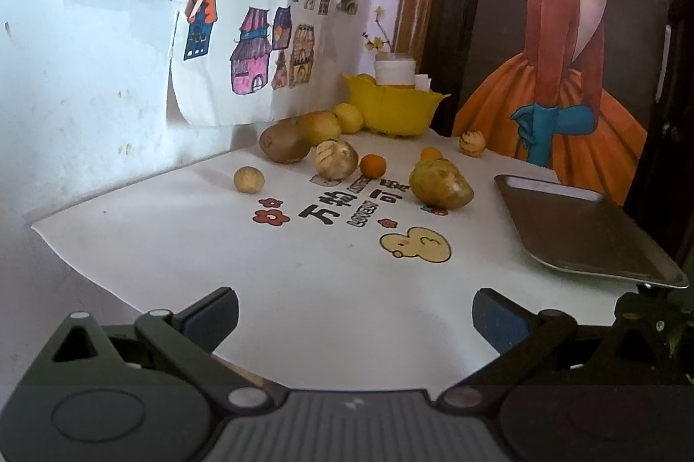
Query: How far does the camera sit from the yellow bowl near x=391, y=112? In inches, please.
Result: 26
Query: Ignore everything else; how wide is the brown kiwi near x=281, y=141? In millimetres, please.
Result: 49
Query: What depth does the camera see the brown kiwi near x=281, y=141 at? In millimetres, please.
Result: 425
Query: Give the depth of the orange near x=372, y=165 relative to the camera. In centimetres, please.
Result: 44
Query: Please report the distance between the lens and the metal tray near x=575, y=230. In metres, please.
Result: 0.39
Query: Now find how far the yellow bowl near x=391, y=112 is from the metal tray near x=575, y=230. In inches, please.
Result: 15
